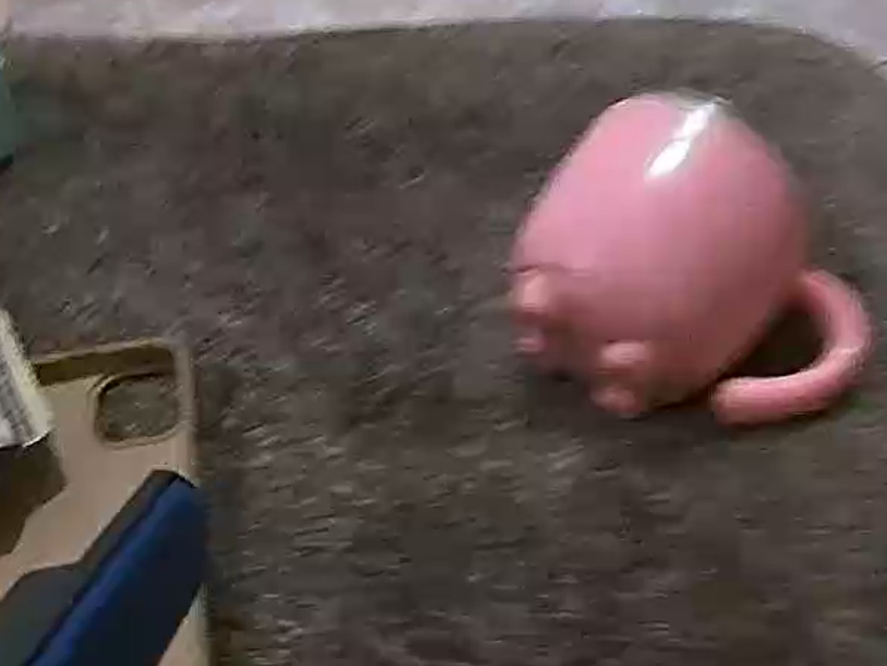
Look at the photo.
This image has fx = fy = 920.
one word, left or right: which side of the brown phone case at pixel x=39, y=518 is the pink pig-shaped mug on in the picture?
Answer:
right
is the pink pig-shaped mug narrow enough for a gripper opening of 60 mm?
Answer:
No.
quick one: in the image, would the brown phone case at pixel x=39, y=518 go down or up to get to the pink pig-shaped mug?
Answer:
up
